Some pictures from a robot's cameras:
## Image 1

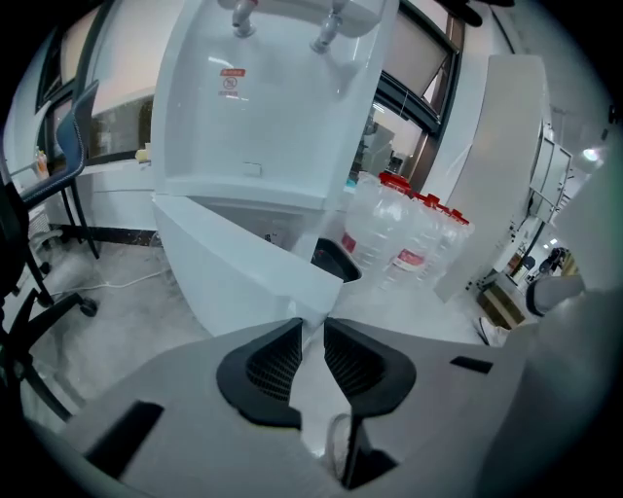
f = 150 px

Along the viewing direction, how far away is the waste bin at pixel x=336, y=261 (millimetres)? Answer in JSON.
{"result_mm": 581}

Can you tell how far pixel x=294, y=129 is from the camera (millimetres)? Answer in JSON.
{"result_mm": 180}

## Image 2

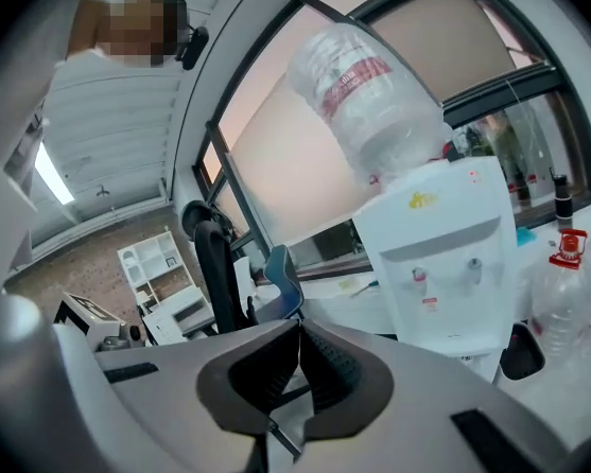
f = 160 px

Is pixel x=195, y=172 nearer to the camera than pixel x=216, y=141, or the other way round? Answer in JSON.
{"result": "pixel x=216, y=141"}

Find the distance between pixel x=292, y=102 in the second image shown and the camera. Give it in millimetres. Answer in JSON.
{"result_mm": 1024}

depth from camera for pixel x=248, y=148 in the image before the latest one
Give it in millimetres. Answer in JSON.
{"result_mm": 182}

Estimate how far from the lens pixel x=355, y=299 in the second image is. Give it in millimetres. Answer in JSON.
{"result_mm": 831}

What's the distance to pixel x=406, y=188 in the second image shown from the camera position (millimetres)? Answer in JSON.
{"result_mm": 242}

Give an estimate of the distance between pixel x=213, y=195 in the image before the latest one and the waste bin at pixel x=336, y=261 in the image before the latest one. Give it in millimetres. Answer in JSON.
{"result_mm": 485}

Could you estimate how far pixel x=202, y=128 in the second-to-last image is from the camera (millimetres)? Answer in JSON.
{"result_mm": 143}

